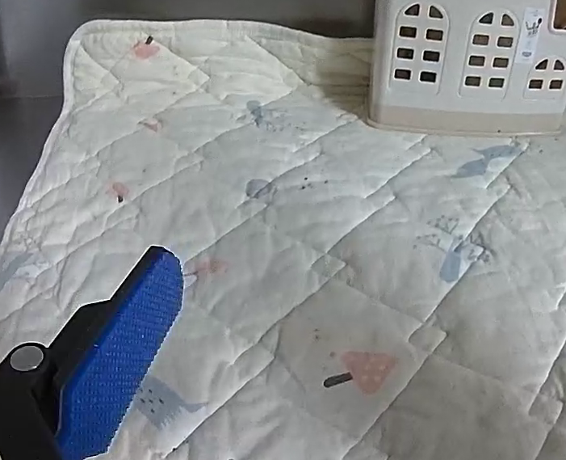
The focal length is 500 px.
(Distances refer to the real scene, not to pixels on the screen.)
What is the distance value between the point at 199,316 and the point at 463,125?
288 millimetres

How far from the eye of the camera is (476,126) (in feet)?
1.367

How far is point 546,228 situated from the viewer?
1.048 ft

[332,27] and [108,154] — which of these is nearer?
[108,154]

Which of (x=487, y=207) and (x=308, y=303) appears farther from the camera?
(x=487, y=207)

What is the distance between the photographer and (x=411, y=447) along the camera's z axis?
0.700ft

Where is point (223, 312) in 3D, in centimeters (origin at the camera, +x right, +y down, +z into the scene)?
(-3.4, 4.7, 28.0)

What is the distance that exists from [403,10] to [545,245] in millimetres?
214

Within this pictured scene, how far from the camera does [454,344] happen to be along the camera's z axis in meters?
0.255

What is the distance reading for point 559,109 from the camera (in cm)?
40.5

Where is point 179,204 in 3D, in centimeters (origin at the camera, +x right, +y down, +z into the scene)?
(-7.4, -1.6, 35.2)

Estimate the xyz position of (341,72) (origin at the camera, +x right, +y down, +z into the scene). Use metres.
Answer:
(0.056, -0.151, 0.461)

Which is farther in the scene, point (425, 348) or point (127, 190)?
point (127, 190)

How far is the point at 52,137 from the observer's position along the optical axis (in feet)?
1.393

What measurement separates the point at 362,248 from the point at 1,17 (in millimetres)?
462

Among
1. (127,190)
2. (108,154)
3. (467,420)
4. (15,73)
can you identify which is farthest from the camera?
(15,73)

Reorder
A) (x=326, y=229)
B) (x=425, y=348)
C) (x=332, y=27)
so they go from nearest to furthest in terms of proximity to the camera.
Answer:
1. (x=425, y=348)
2. (x=326, y=229)
3. (x=332, y=27)

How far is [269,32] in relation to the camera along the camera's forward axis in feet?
1.468

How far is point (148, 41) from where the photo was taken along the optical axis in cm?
45.1

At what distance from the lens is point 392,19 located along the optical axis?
0.367 m

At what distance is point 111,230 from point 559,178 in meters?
0.347

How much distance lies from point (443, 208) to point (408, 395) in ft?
0.515

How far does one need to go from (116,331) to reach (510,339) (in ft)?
0.744
